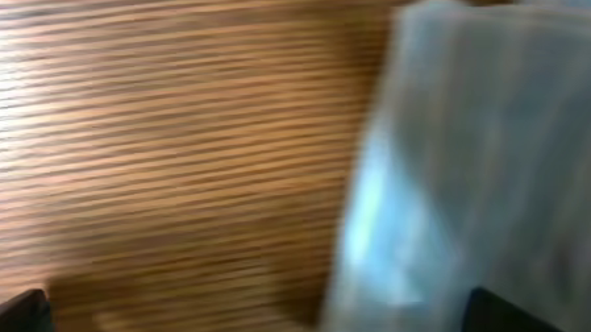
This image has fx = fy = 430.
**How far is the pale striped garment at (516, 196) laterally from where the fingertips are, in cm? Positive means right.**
+6.3

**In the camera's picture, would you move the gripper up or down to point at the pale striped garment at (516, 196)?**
up

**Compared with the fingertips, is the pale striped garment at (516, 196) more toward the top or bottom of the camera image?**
top

